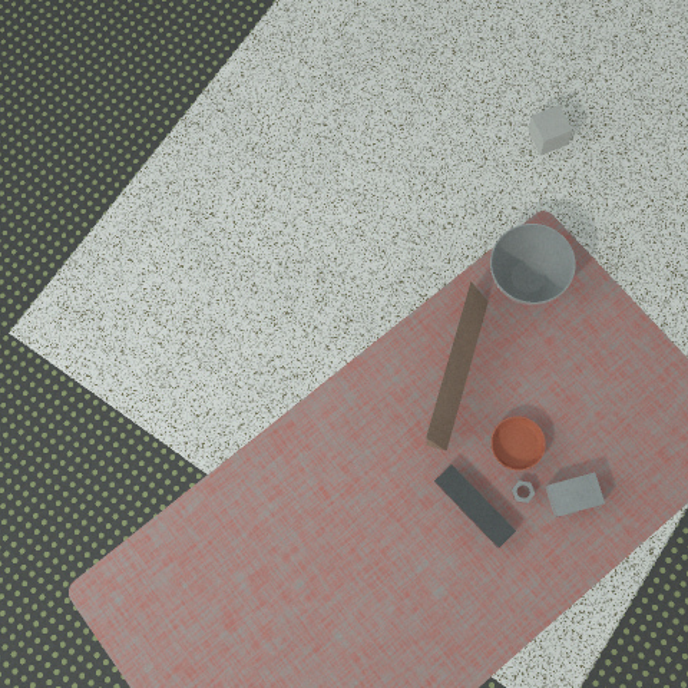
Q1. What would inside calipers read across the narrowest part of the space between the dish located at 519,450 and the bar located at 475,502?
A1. 33 mm

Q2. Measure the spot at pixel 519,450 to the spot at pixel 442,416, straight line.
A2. 84 mm

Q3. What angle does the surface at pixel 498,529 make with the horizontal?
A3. 1 deg

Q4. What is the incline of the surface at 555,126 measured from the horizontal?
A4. 1 deg

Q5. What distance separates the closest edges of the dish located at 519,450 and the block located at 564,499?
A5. 22 mm

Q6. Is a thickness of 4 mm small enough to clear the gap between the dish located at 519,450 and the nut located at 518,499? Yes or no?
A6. yes

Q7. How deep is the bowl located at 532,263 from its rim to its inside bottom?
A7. 40 mm

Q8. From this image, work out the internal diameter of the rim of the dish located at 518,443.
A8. 49 mm

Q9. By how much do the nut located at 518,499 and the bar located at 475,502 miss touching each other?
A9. 20 mm

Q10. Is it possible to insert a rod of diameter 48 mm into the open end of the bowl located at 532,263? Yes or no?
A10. yes

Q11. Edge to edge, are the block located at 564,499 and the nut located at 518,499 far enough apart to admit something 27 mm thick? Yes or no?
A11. no

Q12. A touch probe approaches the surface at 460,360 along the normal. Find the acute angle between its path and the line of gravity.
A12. 68 deg

